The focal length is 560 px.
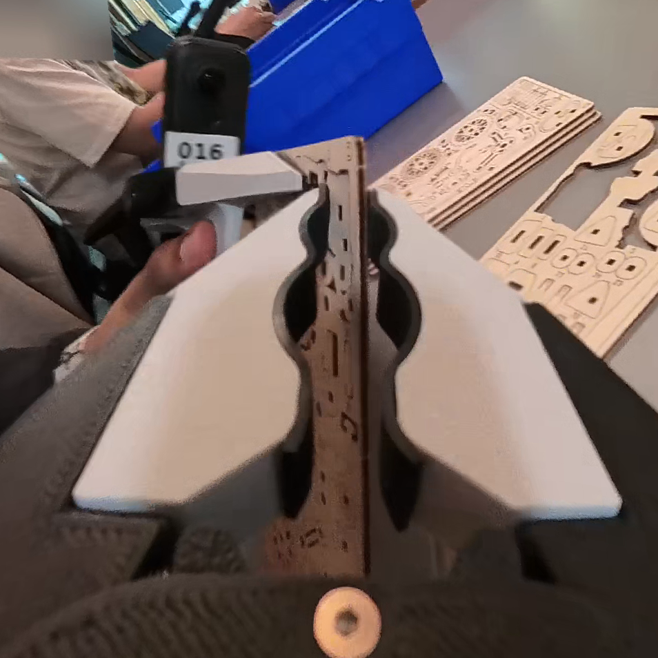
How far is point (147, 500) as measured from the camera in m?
0.069

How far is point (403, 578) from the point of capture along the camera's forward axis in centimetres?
20.9

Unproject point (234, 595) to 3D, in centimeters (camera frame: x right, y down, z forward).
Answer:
(-0.8, 2.4, 5.7)

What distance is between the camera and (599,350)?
0.692 feet

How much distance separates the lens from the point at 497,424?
7.5 cm

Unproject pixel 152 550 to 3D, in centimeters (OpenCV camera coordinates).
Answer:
(-1.9, 2.3, 6.5)

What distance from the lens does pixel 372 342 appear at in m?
0.289

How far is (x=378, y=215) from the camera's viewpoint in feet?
0.393

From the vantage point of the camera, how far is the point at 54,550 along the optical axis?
0.214 ft

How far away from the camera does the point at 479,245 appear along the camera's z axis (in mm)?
297

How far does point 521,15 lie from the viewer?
0.467 m
